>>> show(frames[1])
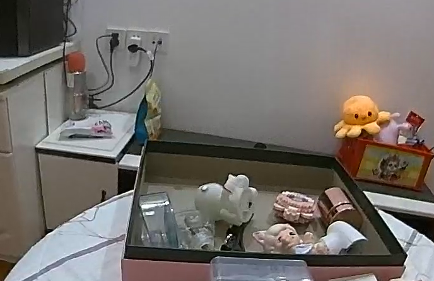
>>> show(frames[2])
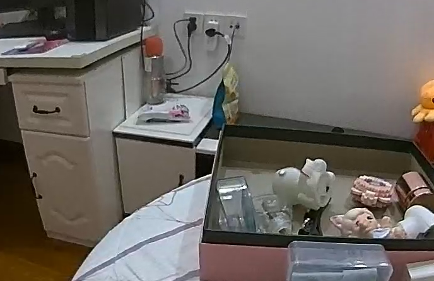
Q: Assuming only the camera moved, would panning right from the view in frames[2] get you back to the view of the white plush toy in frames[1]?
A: yes
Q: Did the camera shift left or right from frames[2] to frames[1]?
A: right
